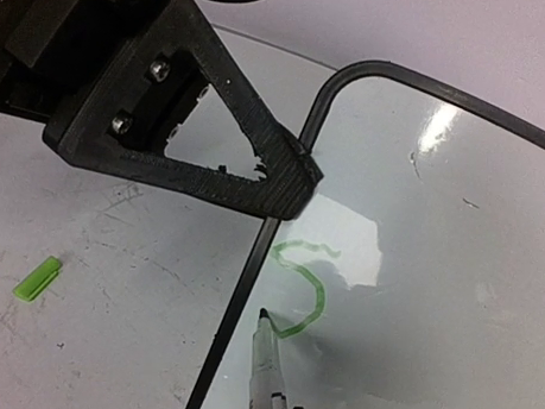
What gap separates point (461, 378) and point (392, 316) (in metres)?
0.04

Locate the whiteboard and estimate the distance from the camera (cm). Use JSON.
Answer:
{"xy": [467, 302], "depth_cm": 12.6}

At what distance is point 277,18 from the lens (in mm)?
623

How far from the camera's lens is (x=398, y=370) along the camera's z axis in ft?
0.43

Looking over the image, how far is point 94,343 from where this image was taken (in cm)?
24.2

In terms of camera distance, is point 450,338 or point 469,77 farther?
point 469,77

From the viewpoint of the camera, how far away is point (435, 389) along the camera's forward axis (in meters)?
0.13

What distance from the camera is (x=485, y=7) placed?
1.414 feet

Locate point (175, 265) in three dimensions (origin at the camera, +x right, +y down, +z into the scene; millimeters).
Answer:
(-73, 45, 297)

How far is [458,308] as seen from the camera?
4.99 inches

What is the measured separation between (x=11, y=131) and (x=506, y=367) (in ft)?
1.65

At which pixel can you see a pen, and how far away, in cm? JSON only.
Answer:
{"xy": [267, 373], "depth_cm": 10.5}

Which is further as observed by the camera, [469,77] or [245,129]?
[469,77]

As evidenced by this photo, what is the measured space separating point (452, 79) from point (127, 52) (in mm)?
508

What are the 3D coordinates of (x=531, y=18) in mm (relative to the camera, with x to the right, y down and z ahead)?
(317, -234, 401)

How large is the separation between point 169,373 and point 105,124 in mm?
175

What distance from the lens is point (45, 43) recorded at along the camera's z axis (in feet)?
0.30

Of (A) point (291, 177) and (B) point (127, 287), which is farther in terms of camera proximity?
(B) point (127, 287)

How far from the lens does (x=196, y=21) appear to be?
11.6 cm
